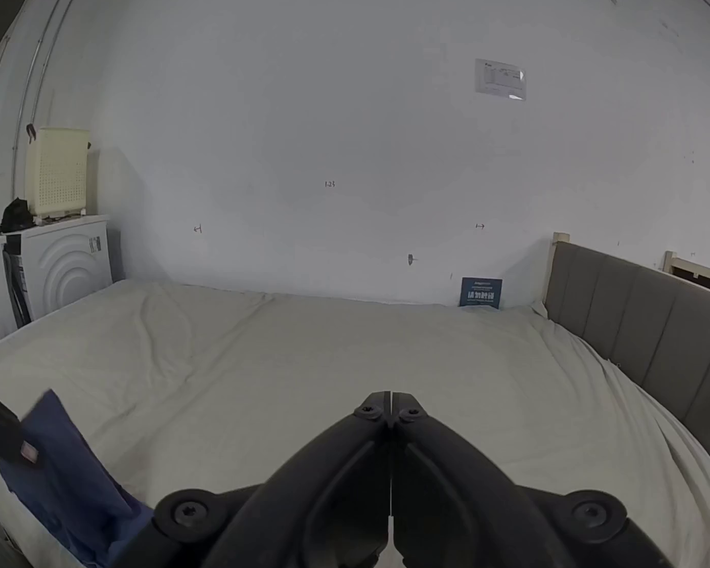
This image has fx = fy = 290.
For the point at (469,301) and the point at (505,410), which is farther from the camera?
point at (469,301)

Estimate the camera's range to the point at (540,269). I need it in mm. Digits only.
1077

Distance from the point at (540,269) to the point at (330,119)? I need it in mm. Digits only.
1086

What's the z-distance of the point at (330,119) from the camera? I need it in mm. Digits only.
1041

